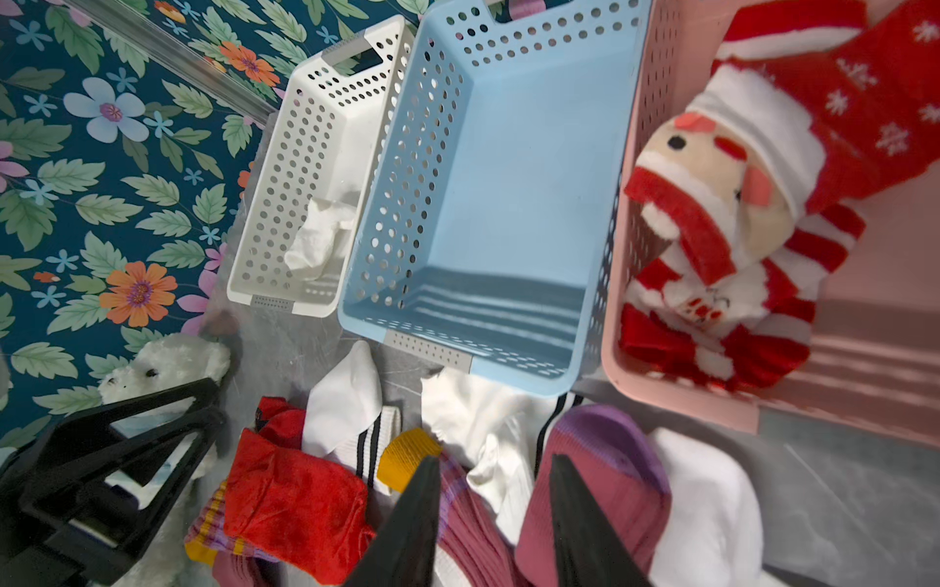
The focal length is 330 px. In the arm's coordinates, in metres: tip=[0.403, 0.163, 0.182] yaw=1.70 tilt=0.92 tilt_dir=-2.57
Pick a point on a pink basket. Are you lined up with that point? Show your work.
Pink basket: pixel (866, 384)
Going straight down, the gripper lands at: (589, 441)
Gap right in the picture ≈ 0.140 m
Gap up in the picture ≈ 0.029 m
Picture right, in the arm's axes = (cos(yaw), sin(yaw)) = (cos(1.70), sin(1.70)) = (-0.129, 0.992)
Picture up, in the arm's axes = (-sin(yaw), cos(yaw)) = (-0.992, -0.129)
Move = gap right × picture right + gap up × picture up = 0.140 × (-0.129, 0.992) + 0.029 × (-0.992, -0.129) = (-0.047, 0.135) m
Target = tip + move = (0.403, 0.163) + (-0.047, 0.135) = (0.356, 0.298) m
Length of the move = √((-0.047)² + 0.135²) = 0.143 m
Lined up (within 0.02 m)? 0.143 ≥ 0.02, so no
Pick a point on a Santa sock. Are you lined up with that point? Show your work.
Santa sock: pixel (295, 500)
Going straight down, the gripper lands at: (589, 441)
Gap right in the picture ≈ -0.293 m
Gap up in the picture ≈ -0.063 m
Picture right, in the arm's axes = (cos(yaw), sin(yaw)) = (cos(1.70), sin(1.70)) = (-0.129, 0.992)
Picture up, in the arm's axes = (-sin(yaw), cos(yaw)) = (-0.992, -0.129)
Move = gap right × picture right + gap up × picture up = -0.293 × (-0.129, 0.992) + (-0.063) × (-0.992, -0.129) = (0.100, -0.283) m
Target = tip + move = (0.403, 0.163) + (0.100, -0.283) = (0.503, -0.120) m
Length of the move = √(0.100² + (-0.283)²) = 0.300 m
Lined up (within 0.02 m)? 0.300 ≥ 0.02, so no
